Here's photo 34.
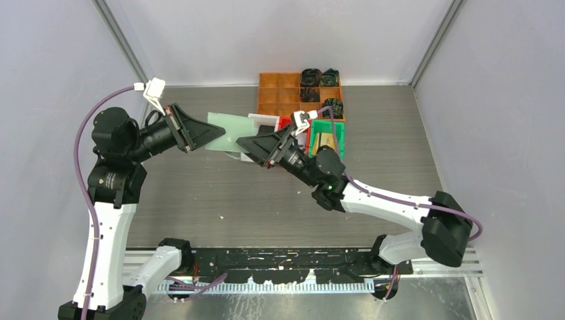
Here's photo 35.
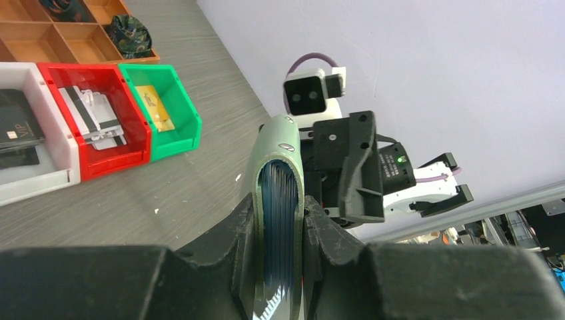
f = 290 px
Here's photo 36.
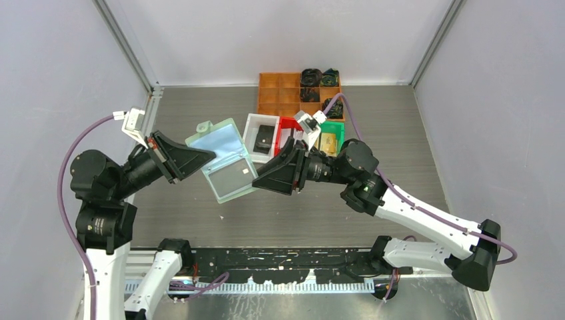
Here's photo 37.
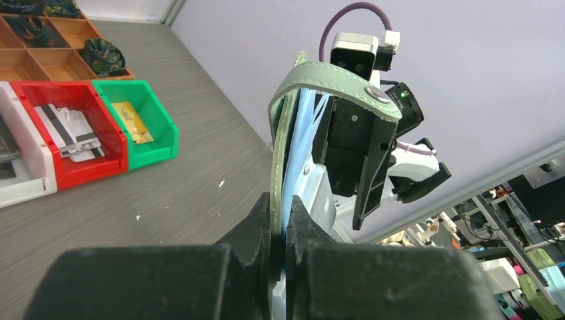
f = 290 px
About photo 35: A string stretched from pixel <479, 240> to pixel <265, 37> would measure 978 mm.
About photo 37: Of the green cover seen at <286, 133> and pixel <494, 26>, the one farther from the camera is pixel <494, 26>.
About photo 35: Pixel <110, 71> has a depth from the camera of 506 mm.
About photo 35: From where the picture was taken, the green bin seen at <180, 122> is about 629 mm away.
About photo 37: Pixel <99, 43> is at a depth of 614 mm.
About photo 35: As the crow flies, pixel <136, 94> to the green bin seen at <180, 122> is 123 mm.
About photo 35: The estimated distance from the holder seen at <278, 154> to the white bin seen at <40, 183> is 434 mm.
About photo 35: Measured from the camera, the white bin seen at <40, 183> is 392 mm away.
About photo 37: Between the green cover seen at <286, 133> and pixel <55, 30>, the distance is 723 mm.
